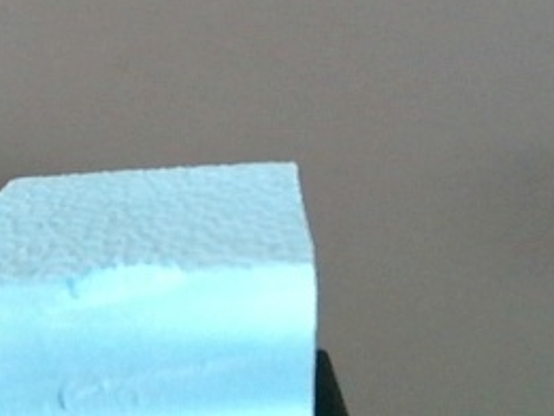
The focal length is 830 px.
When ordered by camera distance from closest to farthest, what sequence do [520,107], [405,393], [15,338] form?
[15,338]
[520,107]
[405,393]

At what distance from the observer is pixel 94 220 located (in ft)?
0.451

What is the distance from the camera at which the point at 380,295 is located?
0.591 meters

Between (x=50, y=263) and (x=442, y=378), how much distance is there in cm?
53.2

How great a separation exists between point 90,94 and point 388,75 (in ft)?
0.643

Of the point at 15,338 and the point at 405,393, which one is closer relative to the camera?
the point at 15,338

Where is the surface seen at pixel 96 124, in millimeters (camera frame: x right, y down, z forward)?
(-121, -56, 544)

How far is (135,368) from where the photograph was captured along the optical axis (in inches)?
4.50

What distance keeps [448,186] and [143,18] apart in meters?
0.230

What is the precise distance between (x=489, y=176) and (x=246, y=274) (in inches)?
18.64

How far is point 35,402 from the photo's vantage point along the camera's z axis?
0.115 meters

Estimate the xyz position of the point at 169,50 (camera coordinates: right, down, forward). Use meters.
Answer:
(-0.070, -0.103, 0.527)

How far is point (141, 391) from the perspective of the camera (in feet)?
0.379

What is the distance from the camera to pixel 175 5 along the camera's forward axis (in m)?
0.517

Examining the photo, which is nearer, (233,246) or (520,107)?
(233,246)

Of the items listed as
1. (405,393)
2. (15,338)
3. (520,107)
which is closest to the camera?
(15,338)

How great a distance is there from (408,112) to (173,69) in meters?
0.155

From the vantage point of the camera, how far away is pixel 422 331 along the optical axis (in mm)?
601

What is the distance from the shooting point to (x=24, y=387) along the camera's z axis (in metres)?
0.115

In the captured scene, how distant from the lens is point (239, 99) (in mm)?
540

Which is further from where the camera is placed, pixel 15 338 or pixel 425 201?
pixel 425 201

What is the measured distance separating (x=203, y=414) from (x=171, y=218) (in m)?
0.033

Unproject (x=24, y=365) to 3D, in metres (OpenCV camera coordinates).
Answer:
(-0.035, 0.022, 0.114)
